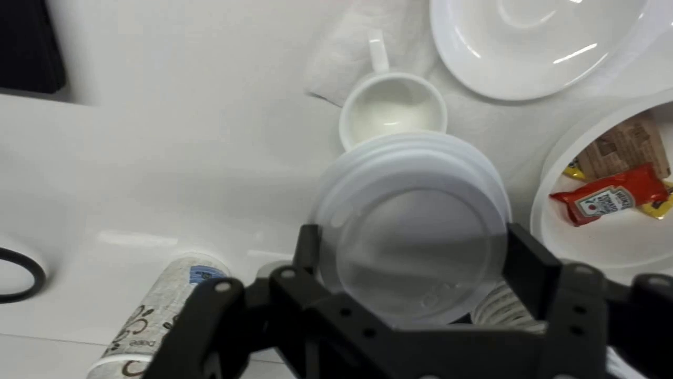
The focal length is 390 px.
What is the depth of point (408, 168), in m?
0.137
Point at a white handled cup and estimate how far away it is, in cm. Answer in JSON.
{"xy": [393, 104], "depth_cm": 25.9}
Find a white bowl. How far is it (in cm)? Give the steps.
Position in the image: (519, 46)
Edge pixels: (437, 50), (614, 50)
Size in pixels = 614 − 437 = 177 px
Actual size ≈ 10.6 cm
Distance = focal length × actual size / size in pixels = 390 × 10.6 / 177 = 23.4 cm
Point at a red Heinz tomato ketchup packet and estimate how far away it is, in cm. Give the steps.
Position in the image: (632, 188)
Edge pixels: (603, 178), (614, 211)
Size in pixels = √((614 − 603)² + (211 − 178)²) = 35 px
Actual size ≈ 2.6 cm
Distance = focal length × actual size / size in pixels = 390 × 2.6 / 35 = 29.0 cm
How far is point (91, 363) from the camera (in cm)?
46.0
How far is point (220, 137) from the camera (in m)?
0.286
